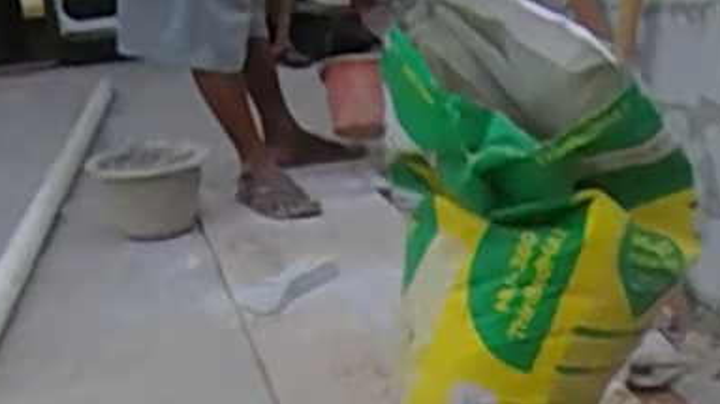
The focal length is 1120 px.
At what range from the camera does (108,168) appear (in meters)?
2.171

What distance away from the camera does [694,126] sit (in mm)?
2221

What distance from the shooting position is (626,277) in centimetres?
112.6

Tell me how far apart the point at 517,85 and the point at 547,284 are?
22.8cm

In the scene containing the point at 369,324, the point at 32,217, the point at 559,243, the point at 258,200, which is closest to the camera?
the point at 559,243

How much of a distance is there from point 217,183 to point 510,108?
3.982ft

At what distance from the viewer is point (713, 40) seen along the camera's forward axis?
213.2cm

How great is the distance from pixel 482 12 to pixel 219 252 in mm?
1217

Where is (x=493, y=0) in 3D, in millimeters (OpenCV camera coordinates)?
(138, -208, 1180)

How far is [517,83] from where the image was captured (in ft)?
3.973

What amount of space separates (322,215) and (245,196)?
0.217 metres

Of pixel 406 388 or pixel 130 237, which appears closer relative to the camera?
pixel 406 388

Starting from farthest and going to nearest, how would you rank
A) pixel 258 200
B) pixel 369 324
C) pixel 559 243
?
pixel 258 200 → pixel 369 324 → pixel 559 243

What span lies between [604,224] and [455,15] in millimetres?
266

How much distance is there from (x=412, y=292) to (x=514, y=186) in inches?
6.68

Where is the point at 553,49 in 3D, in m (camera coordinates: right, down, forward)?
(0.200, -0.157, 1.181)

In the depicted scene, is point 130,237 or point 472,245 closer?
point 472,245

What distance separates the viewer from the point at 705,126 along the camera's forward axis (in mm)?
2187

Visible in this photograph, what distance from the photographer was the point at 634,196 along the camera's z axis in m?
1.160

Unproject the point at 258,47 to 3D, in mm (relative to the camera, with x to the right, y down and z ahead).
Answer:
(-212, -321, 2350)

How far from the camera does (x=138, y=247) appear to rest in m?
2.166

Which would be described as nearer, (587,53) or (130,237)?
(587,53)

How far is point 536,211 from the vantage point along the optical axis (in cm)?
111.7
